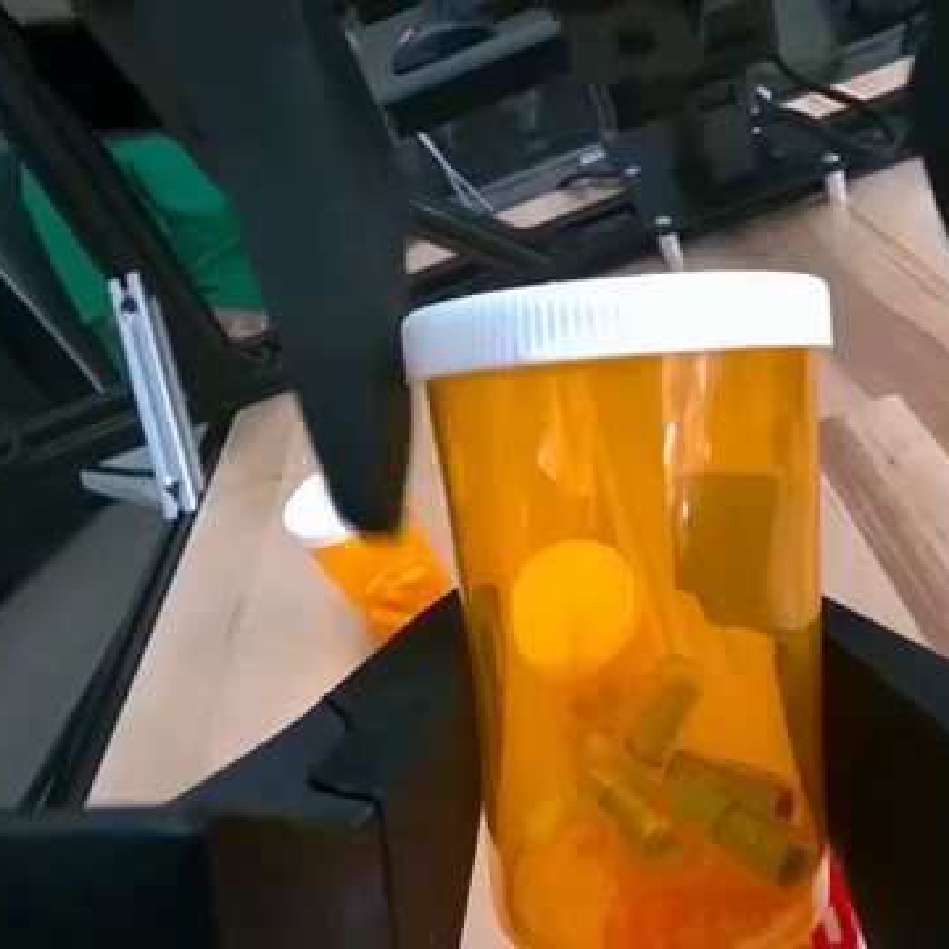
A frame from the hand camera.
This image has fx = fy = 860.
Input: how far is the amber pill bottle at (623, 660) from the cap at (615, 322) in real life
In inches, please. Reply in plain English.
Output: Roughly 1.2in.
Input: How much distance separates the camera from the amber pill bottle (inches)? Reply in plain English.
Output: It's roughly 3.1in from the lens.
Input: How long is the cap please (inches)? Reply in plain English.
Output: Around 1.6in long.
